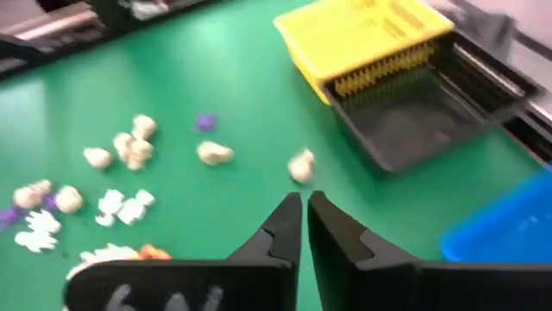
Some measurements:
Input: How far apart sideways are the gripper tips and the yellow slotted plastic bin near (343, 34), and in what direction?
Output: right 7.6cm
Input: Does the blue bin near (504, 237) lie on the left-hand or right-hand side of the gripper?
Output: right
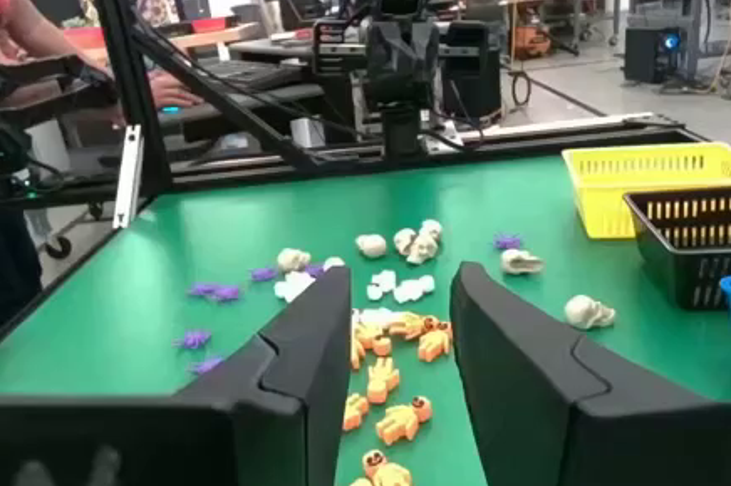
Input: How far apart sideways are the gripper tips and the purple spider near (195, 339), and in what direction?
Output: left 14.6cm
